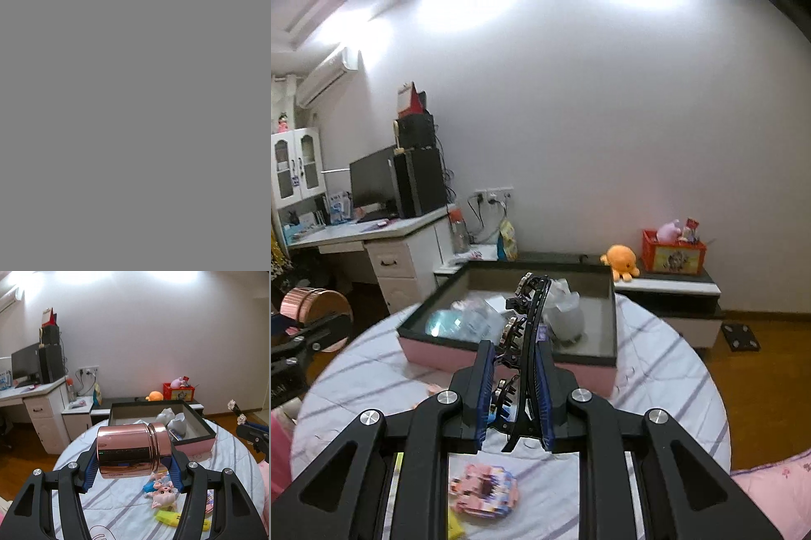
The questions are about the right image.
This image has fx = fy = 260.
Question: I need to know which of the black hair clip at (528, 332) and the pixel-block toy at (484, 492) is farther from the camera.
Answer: the pixel-block toy

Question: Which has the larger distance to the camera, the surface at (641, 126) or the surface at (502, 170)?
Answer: the surface at (502, 170)

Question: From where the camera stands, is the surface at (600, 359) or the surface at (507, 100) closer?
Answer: the surface at (600, 359)

